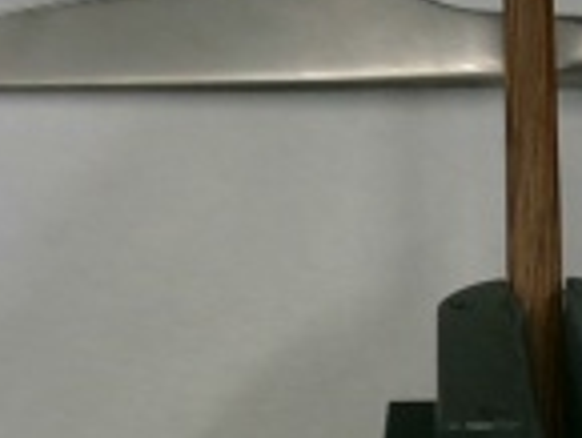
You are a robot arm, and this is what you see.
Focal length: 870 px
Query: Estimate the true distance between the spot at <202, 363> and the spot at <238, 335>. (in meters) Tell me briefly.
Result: The distance of the spot at <202, 363> from the spot at <238, 335> is about 0.007 m.
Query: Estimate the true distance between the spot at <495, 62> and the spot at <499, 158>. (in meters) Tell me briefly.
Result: The distance of the spot at <495, 62> from the spot at <499, 158> is about 0.016 m.
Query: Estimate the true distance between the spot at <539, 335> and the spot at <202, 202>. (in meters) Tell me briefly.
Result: The distance of the spot at <539, 335> from the spot at <202, 202> is about 0.068 m.
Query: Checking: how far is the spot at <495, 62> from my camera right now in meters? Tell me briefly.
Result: The range from the camera to the spot at <495, 62> is 0.139 m.
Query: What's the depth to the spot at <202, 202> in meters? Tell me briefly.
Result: Seen from the camera, the spot at <202, 202> lies at a depth of 0.142 m.
